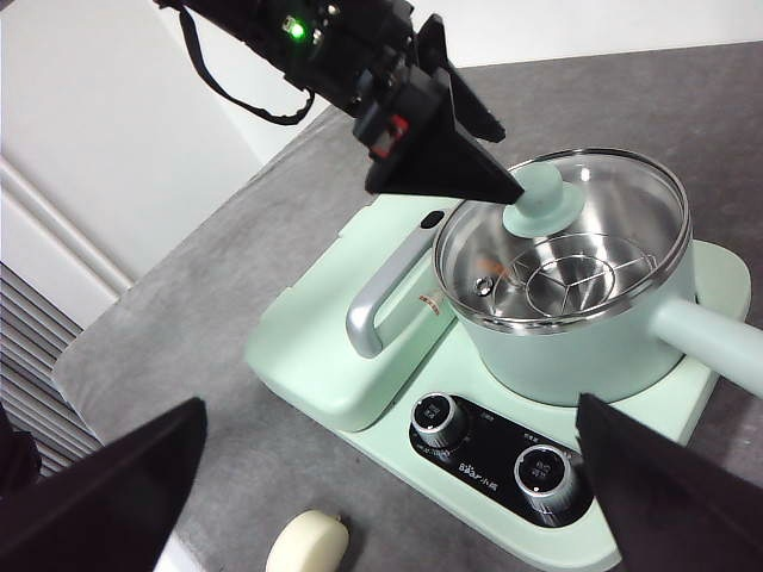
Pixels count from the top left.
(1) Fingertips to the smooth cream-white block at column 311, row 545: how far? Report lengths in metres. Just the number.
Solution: 0.307
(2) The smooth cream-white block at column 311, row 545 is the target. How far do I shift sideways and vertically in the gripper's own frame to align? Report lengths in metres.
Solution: left 0.057 and down 0.238
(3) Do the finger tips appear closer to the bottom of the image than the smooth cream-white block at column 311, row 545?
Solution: no
